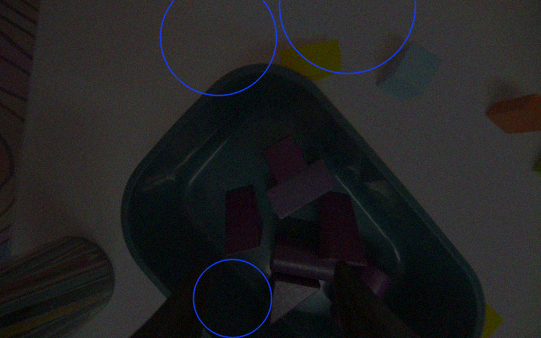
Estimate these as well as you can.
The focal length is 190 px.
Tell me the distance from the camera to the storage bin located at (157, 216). Approx. 157 mm
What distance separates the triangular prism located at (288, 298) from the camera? Approx. 167 mm
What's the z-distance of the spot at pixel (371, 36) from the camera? Approx. 180 mm
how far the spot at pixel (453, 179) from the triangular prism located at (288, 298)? Approx. 192 mm
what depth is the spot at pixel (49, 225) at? Approx. 195 mm
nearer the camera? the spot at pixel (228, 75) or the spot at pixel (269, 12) The spot at pixel (228, 75)
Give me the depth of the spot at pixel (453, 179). Approx. 186 mm
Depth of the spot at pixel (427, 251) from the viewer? Approx. 151 mm
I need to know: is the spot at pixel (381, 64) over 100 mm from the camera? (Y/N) Y
